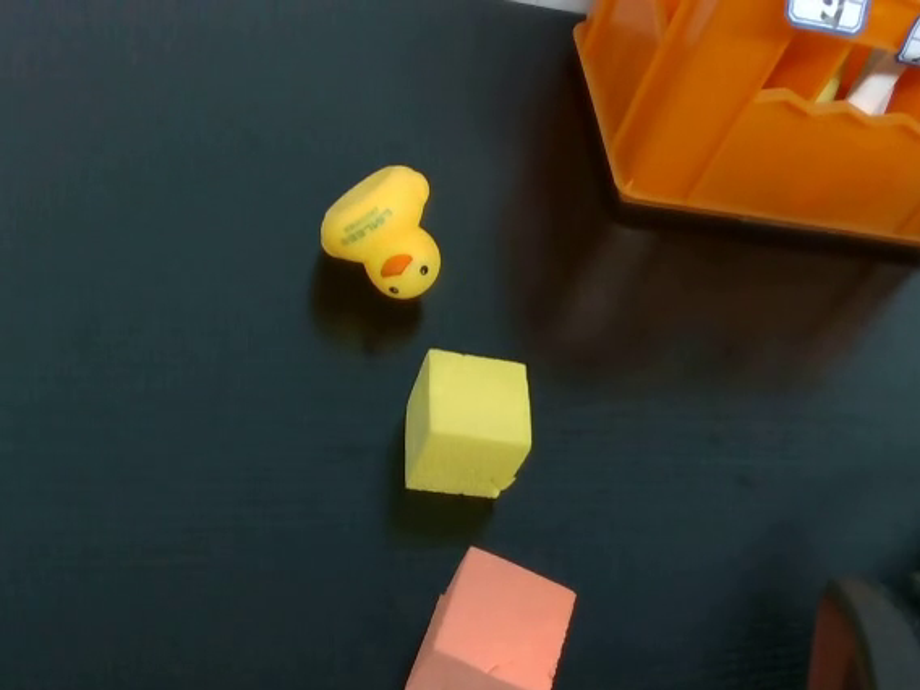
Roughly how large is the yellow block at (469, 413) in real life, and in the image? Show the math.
Physical size ≈ 5.0 cm
Edges: (461, 493), (476, 356)
Size in the image = sqrt((476 - 461)^2 + (493 - 356)^2) = 138 px
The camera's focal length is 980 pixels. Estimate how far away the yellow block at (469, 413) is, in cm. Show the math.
Depth = focal length * physical size / size in the image = 980 * 5.0 / 138 = 35.5 cm
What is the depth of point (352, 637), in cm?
31.3
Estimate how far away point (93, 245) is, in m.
0.375
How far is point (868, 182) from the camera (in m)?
0.501
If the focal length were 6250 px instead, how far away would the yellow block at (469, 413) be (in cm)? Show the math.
Depth = focal length * physical size / size in the image = 6250 * 5.0 / 138 = 226.4 cm
